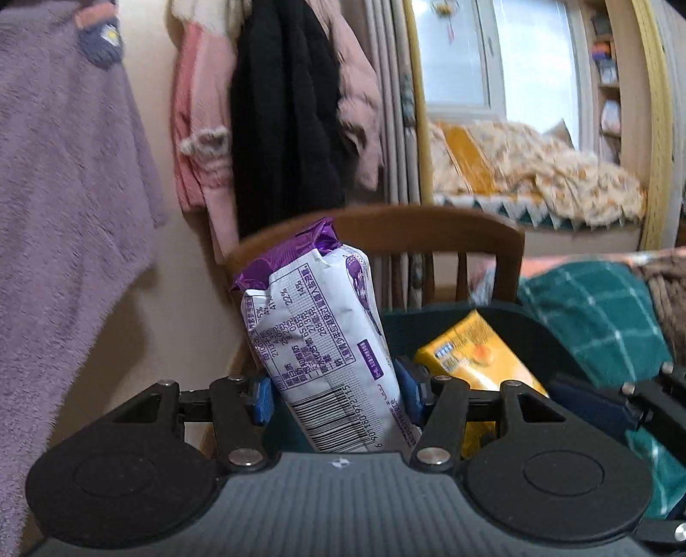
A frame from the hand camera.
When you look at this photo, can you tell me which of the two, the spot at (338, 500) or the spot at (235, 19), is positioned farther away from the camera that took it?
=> It would be the spot at (235, 19).
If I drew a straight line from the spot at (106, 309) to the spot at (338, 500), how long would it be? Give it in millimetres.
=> My estimate is 494 mm.
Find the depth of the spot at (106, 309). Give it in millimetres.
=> Maybe 391 mm.
